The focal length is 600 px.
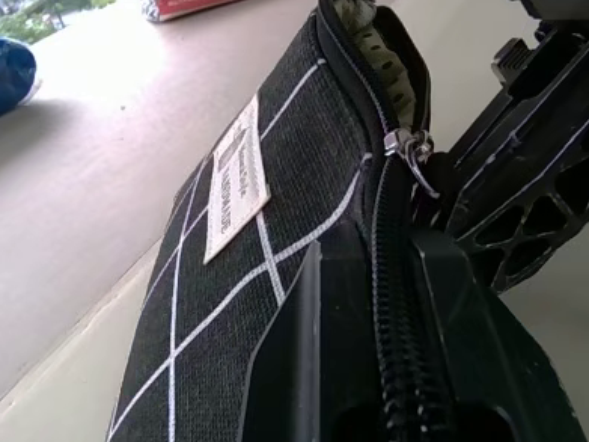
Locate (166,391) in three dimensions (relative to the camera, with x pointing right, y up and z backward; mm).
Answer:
(-29, -39, -139)

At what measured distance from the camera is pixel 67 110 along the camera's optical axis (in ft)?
1.487

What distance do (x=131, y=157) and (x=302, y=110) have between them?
0.237 metres

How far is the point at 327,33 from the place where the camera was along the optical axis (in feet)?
0.487

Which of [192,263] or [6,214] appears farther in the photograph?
[6,214]

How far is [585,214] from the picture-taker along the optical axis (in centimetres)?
11.6

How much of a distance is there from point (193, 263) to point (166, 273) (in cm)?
2.1

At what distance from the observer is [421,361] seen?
64 millimetres

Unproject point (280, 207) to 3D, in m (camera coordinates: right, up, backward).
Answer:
(-0.003, 0.003, -0.134)

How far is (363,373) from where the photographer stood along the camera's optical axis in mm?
63

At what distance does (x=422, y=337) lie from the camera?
67 mm

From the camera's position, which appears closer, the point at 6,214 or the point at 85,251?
the point at 85,251

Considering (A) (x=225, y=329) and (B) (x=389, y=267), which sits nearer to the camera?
(B) (x=389, y=267)

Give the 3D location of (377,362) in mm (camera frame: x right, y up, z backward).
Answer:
(9, -15, -64)

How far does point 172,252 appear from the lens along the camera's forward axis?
0.187m

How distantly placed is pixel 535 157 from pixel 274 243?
0.056m

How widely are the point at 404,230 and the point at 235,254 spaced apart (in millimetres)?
62

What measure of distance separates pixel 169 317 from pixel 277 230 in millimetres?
47

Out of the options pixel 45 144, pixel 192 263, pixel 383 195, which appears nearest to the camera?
pixel 383 195

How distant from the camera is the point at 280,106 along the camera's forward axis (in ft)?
0.517

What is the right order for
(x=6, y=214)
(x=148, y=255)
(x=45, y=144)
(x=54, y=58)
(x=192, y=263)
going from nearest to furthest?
(x=192, y=263), (x=148, y=255), (x=6, y=214), (x=45, y=144), (x=54, y=58)

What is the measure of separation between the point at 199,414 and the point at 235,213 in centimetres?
5.2

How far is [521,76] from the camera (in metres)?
0.127
